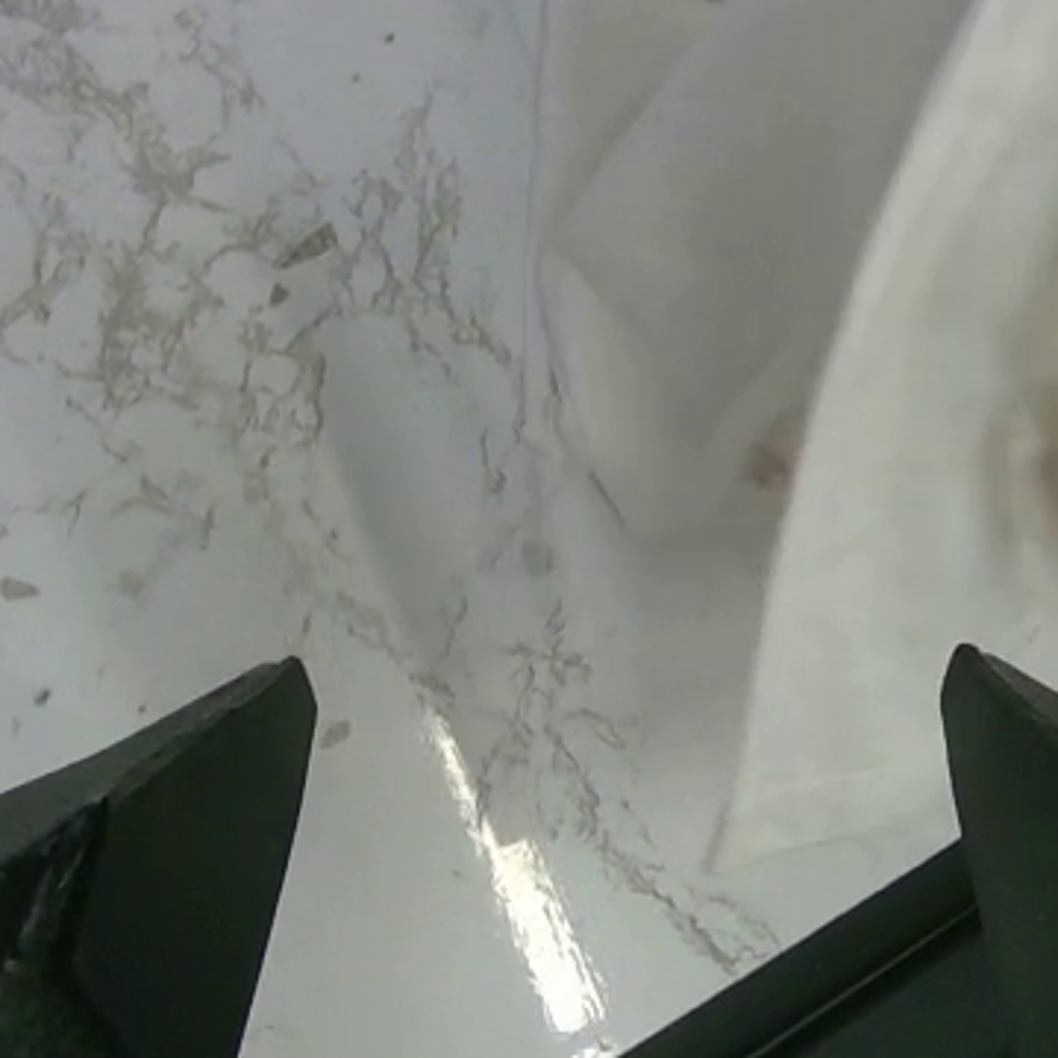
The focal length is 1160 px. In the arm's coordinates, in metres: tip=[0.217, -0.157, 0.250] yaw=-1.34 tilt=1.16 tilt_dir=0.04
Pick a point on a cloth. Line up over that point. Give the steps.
Cloth: at (953, 295)
Where the gripper would land: (319, 766)
Offset right in the picture ≈ 0.098 m
Offset up in the picture ≈ 0.094 m
Picture right, in the arm's axes = (cos(yaw), sin(yaw)) = (cos(-1.34), sin(-1.34)) = (0.229, -0.973)
Picture up, in the arm's axes = (-sin(yaw), cos(yaw)) = (0.973, 0.229)
Move = offset right × picture right + offset up × picture up = 0.098 × (0.229, -0.973) + 0.094 × (0.973, 0.229) = (0.114, -0.074) m
Goal = tip + move = (0.217, -0.157) + (0.114, -0.074) = (0.331, -0.231) m
Distance to move = √(0.114² + (-0.074)²) = 0.136 m
Lined up before the move (within 0.02 m)? 0.136 ≥ 0.02, so no
